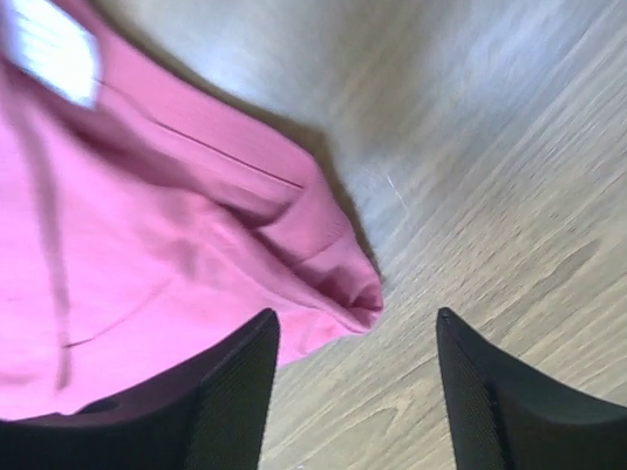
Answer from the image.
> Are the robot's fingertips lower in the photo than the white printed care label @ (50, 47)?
Yes.
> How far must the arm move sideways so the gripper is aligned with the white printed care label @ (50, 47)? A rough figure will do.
Left: 95 millimeters.
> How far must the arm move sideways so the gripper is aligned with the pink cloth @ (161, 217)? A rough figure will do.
Left: 78 millimeters.
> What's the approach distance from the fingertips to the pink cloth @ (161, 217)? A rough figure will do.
49 millimeters.
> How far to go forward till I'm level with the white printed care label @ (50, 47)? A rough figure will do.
63 millimeters.
